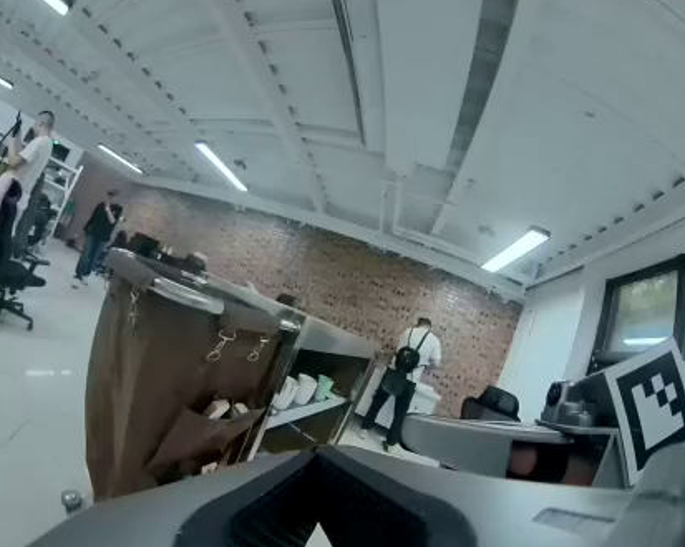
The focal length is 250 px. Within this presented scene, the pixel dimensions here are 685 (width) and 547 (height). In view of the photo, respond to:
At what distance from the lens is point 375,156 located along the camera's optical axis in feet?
8.642

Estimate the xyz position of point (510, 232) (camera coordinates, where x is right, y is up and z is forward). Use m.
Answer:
(1.947, 0.511, 2.742)

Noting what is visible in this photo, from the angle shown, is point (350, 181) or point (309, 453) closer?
point (309, 453)

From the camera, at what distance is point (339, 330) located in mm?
735

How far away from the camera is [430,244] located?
347.3 cm

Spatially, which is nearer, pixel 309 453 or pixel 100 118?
pixel 309 453

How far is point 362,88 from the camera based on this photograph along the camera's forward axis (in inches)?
60.15

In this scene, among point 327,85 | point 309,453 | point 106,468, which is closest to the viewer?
point 309,453

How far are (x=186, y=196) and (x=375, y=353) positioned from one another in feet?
16.479

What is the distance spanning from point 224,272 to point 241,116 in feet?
7.756

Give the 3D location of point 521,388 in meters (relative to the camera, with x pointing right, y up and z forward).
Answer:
(2.218, -1.298, 2.570)

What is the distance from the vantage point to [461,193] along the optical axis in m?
2.505

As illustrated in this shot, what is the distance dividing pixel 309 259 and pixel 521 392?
11.026 ft

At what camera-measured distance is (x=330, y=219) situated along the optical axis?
3940 millimetres

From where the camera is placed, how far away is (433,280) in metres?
3.590

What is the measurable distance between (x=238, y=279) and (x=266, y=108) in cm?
254.3

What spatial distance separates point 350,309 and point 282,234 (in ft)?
5.344

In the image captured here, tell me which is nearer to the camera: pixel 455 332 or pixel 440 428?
pixel 440 428

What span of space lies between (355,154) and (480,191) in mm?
1342

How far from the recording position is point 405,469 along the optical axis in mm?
72

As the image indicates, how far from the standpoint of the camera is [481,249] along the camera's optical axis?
3352 millimetres

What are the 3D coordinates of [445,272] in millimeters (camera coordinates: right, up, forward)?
(1497, 34, 3617)

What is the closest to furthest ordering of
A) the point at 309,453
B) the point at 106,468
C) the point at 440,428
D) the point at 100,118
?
the point at 309,453, the point at 440,428, the point at 106,468, the point at 100,118
